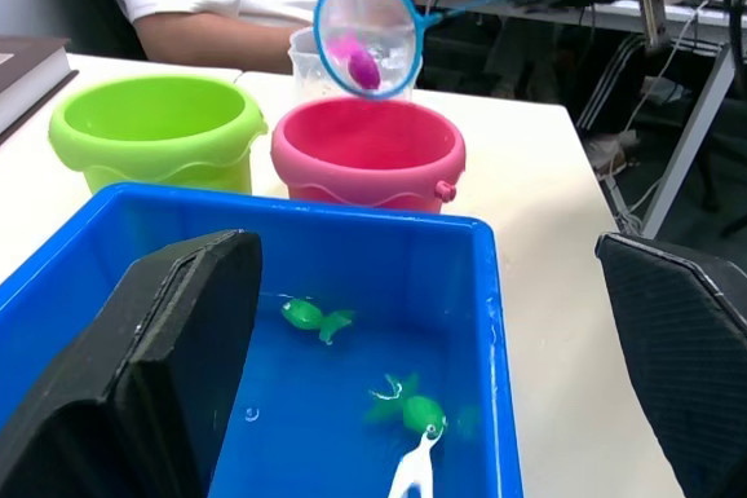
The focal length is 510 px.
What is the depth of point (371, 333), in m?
0.272
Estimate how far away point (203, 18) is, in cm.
79.4
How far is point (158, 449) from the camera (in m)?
0.060
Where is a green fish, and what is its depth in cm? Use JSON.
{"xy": [304, 314], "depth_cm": 26.3}
